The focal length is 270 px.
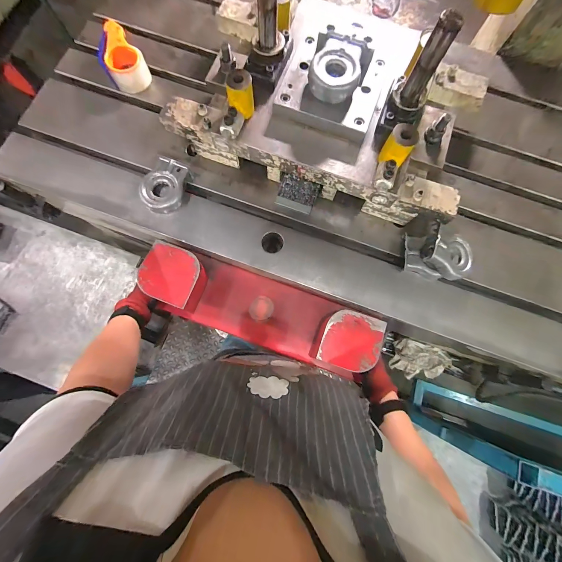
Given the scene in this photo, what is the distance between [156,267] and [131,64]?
55.3 centimetres

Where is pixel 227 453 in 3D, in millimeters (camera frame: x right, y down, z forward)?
(-41, 132, 205)

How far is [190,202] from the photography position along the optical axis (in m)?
0.64

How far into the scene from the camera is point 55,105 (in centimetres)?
69.3

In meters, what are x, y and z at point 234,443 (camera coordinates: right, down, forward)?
(-0.037, 0.130, 0.215)

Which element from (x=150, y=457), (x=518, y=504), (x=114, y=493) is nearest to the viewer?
(x=114, y=493)

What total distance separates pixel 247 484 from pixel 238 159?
627 mm

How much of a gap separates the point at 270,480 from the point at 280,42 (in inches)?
29.30

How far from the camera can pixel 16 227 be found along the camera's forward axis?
100.0 cm

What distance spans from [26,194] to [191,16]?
674 millimetres

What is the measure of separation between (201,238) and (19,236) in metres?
0.89

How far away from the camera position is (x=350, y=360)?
0.53 meters

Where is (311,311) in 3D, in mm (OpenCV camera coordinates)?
(73, 73, 641)

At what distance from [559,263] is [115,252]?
1297 millimetres

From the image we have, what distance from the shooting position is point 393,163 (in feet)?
1.68

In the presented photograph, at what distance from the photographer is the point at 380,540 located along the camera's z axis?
181 millimetres

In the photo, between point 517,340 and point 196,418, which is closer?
point 196,418

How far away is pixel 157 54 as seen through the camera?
0.73 metres

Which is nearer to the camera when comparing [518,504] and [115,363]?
[115,363]

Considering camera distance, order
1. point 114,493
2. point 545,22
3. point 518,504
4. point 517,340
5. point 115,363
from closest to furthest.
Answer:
point 114,493 < point 115,363 < point 517,340 < point 545,22 < point 518,504

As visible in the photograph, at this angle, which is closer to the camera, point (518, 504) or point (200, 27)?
point (200, 27)

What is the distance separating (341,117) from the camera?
55.7cm

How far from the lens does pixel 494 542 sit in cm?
83.6
